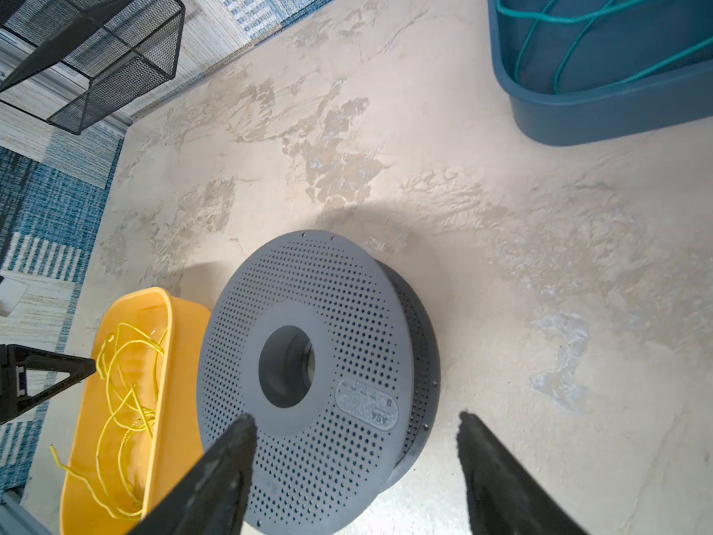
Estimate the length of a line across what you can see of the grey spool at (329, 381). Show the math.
True size ~ 20.4 cm
Opposite edges: (197, 384), (439, 379)
Size in the image = sqrt((439 - 197)**2 + (384 - 379)**2) = 242 px
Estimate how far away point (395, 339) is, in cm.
18.7
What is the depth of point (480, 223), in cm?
24.6
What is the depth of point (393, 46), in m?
0.341
